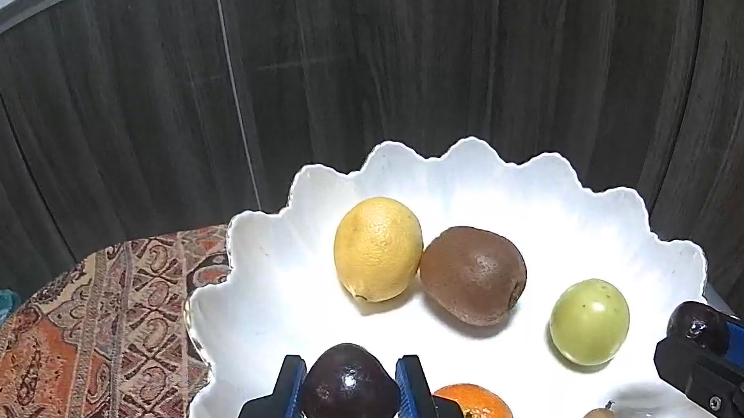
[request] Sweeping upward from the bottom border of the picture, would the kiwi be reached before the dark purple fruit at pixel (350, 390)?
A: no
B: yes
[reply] A
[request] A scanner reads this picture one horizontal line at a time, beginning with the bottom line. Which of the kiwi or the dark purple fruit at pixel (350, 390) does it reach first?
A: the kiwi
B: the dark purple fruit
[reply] B
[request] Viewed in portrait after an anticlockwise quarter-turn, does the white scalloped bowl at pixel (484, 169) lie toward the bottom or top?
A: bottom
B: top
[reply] B
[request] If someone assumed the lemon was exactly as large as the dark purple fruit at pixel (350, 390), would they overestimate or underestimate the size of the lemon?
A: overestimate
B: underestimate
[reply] B
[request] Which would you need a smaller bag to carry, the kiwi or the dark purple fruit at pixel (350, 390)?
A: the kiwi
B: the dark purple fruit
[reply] B
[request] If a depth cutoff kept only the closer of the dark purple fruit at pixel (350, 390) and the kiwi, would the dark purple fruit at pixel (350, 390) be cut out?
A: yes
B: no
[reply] B
